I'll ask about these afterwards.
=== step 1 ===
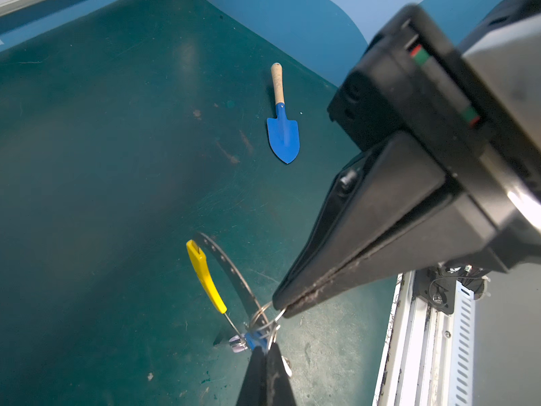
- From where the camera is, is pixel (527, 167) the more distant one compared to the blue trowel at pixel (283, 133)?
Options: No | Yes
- No
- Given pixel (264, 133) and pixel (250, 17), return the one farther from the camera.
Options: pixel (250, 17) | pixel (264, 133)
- pixel (250, 17)
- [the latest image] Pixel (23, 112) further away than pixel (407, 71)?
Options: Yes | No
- Yes
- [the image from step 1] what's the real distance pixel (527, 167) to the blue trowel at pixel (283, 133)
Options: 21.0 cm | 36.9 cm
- 36.9 cm
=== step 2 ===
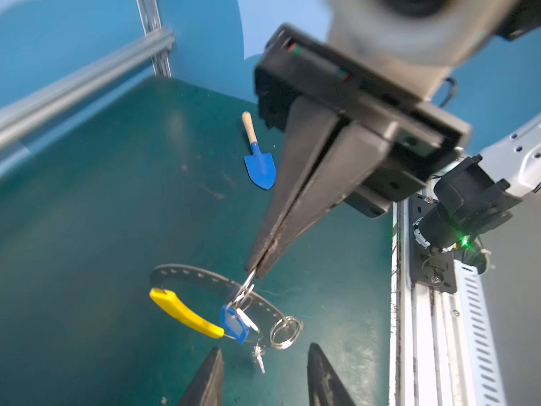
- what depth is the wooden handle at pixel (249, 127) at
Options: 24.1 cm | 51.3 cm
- 51.3 cm
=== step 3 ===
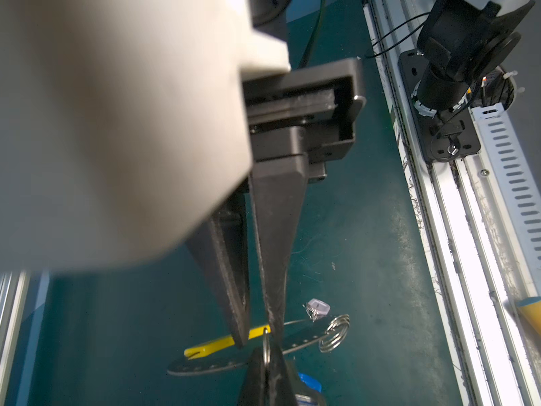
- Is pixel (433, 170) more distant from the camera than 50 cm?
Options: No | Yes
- No
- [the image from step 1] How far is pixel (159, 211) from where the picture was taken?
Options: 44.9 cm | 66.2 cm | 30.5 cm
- 30.5 cm
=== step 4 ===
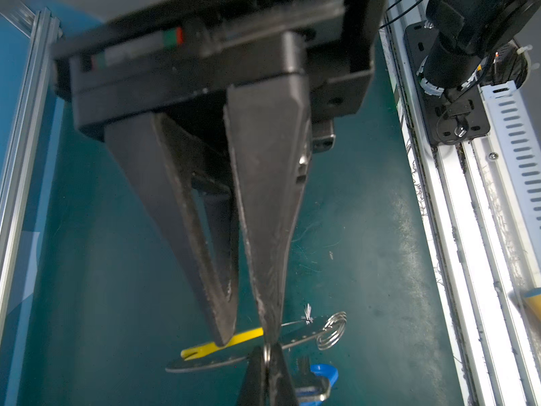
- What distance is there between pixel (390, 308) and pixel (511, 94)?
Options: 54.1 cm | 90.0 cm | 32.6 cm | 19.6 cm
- 32.6 cm
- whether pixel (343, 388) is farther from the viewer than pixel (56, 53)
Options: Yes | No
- Yes
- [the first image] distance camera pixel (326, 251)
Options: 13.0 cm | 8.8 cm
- 8.8 cm
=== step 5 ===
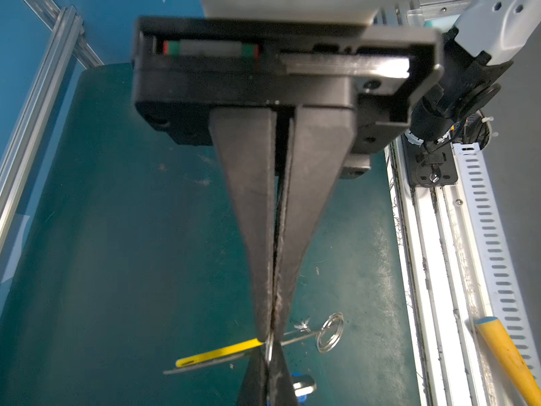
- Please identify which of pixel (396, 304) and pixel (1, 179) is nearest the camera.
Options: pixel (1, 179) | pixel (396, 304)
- pixel (396, 304)
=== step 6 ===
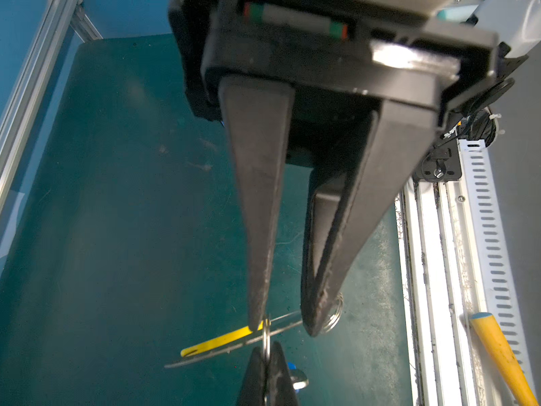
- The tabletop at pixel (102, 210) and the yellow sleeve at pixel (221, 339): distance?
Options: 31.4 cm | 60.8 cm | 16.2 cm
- 31.4 cm
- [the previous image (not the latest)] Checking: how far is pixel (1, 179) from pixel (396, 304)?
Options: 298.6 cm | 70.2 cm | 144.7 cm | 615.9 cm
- 70.2 cm
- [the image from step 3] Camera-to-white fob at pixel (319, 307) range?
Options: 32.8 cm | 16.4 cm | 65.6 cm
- 32.8 cm
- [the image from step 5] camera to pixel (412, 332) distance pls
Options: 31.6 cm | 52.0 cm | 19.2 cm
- 31.6 cm
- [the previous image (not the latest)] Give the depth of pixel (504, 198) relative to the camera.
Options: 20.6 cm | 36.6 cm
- 36.6 cm
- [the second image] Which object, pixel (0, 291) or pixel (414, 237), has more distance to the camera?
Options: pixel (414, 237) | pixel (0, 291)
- pixel (414, 237)
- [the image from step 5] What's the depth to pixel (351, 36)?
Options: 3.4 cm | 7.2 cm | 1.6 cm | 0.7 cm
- 7.2 cm
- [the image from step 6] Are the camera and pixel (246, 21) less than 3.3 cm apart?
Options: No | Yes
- No
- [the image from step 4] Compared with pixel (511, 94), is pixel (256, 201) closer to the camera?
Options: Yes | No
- Yes
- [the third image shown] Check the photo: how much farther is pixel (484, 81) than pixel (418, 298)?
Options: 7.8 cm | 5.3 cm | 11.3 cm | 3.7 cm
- 5.3 cm
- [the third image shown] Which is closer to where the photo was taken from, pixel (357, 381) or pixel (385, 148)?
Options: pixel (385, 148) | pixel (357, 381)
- pixel (357, 381)
